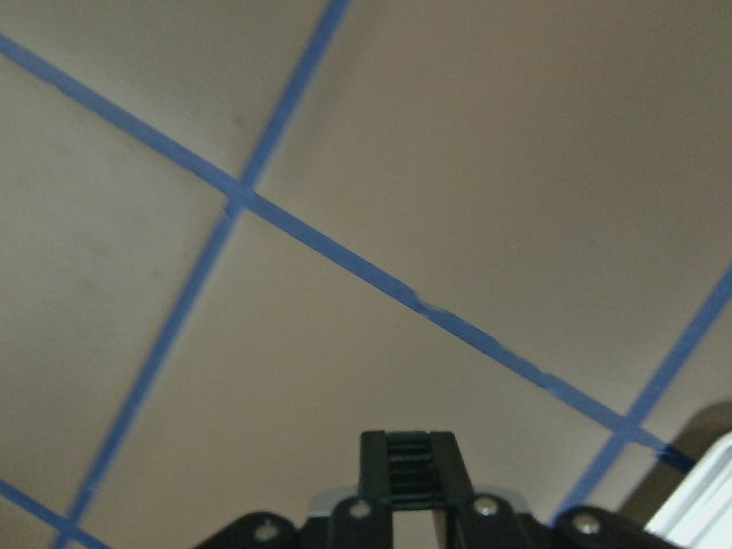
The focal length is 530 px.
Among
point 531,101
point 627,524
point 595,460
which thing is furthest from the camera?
point 595,460

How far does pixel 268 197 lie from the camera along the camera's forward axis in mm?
287

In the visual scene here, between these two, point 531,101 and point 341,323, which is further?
point 341,323

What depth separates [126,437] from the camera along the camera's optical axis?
31.9 centimetres

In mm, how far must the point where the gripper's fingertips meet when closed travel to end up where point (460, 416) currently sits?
142

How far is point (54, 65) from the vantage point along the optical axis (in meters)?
0.29

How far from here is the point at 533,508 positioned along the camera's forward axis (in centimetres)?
29.9

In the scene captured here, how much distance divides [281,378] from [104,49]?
202 millimetres

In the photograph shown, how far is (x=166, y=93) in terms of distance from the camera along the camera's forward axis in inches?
11.17

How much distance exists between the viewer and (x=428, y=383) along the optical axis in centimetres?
29.4

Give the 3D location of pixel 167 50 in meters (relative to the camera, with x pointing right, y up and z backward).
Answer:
(-0.106, 0.118, -0.280)

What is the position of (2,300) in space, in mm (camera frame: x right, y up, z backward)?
(-216, -15, -313)

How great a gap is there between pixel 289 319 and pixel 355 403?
0.06 m

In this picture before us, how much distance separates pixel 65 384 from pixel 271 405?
0.415ft

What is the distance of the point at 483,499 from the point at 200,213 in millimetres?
227

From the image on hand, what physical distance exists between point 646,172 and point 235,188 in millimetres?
212

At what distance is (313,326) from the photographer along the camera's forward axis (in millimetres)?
296

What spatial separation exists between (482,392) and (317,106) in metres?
0.18

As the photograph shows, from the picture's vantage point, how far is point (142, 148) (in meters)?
0.29

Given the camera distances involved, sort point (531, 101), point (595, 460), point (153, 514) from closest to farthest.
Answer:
point (531, 101) → point (595, 460) → point (153, 514)

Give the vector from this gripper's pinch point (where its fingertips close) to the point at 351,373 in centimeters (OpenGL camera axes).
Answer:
(-2.1, 0.2, -13.8)

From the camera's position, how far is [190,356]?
1.004ft

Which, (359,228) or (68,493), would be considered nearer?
(359,228)

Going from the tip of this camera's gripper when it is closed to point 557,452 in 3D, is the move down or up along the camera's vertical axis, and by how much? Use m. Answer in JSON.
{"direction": "down", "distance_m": 0.040}

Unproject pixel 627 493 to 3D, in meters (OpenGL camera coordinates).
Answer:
(0.143, -0.121, -0.292)

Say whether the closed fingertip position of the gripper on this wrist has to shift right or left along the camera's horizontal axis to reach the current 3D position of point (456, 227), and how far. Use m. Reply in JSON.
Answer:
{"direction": "right", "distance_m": 0.035}

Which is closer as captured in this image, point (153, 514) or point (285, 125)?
point (285, 125)
